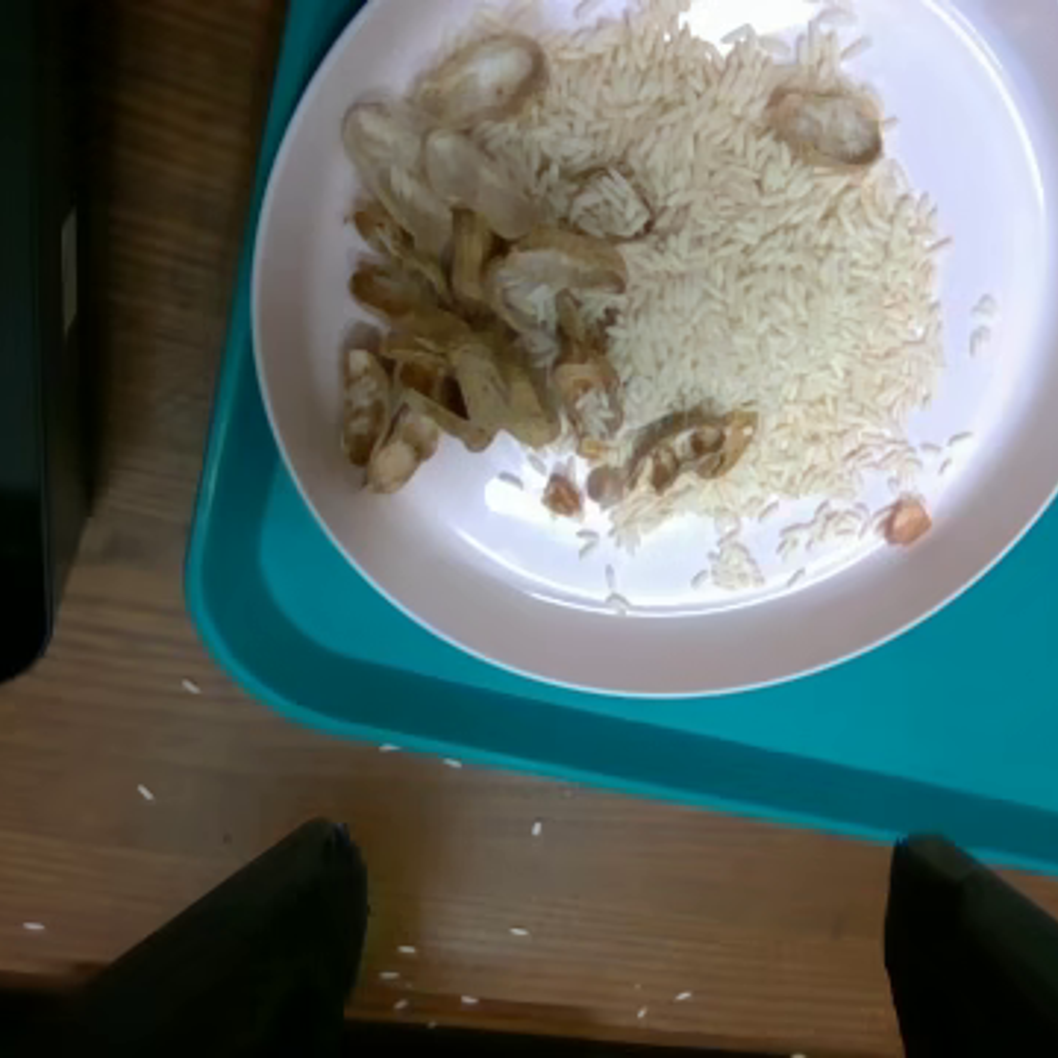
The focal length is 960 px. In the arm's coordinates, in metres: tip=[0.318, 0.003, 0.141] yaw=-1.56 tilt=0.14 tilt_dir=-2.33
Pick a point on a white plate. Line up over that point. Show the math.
White plate: at (988, 74)
Going straight down, the gripper lands at: (567, 382)
Error right in the picture ≈ 0.087 m
Error up in the picture ≈ 0.057 m
Picture right, in the arm's axes = (cos(yaw), sin(yaw)) = (cos(-1.56), sin(-1.56)) = (0.011, -1.000)
Picture up, in the arm's axes = (-sin(yaw), cos(yaw)) = (1.000, 0.011)
Move = error right × picture right + error up × picture up = 0.087 × (0.011, -1.000) + 0.057 × (1.000, 0.011) = (0.058, -0.086) m
New position = tip + move = (0.318, 0.003) + (0.058, -0.086) = (0.376, -0.083) m
Length of the move = √(0.058² + (-0.086)²) = 0.104 m
Lined up to begin with (within 0.02 m)? 0.104 ≥ 0.02, so no
